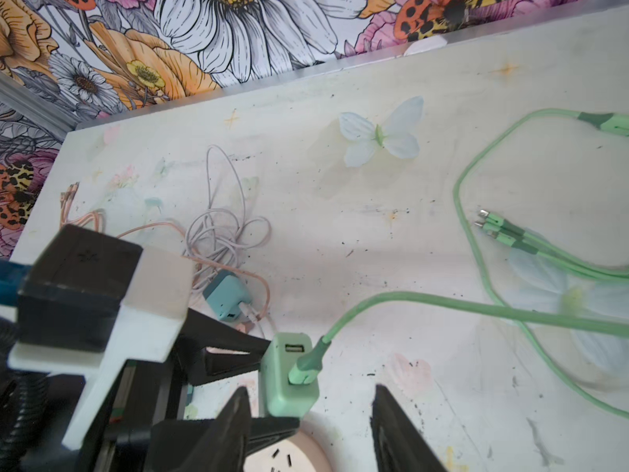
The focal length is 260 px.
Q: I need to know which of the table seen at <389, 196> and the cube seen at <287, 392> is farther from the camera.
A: The table
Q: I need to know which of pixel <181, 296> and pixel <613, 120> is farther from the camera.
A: Pixel <613, 120>
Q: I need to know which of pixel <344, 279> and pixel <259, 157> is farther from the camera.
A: Pixel <259, 157>
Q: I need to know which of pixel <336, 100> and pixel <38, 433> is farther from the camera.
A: Pixel <336, 100>
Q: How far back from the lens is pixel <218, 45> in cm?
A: About 44.2 cm
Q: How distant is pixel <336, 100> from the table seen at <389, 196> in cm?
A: About 16.4 cm
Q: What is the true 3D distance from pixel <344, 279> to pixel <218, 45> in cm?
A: About 41.4 cm
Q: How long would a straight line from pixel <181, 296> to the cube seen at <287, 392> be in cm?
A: About 8.1 cm
